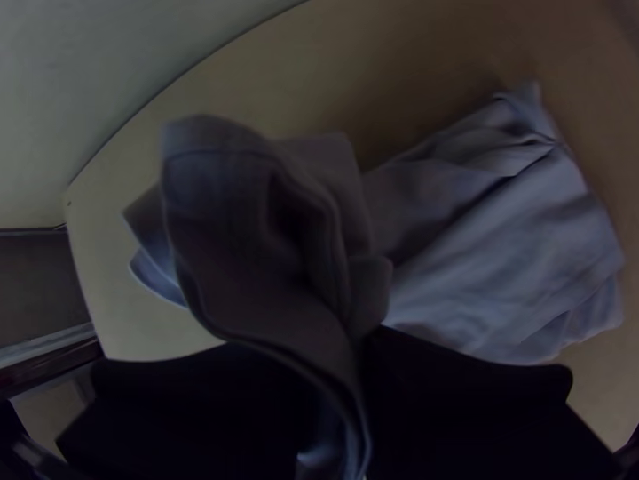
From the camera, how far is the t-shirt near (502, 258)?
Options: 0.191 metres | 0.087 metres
0.191 metres
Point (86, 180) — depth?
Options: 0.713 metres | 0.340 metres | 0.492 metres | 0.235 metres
0.340 metres
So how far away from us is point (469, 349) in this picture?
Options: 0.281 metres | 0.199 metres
0.199 metres
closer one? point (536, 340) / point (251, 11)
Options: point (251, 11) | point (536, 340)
point (536, 340)
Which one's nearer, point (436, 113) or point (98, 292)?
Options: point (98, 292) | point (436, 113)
point (436, 113)
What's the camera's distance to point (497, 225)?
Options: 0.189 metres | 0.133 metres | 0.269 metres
0.189 metres
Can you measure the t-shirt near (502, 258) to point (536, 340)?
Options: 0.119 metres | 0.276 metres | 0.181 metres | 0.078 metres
0.078 metres
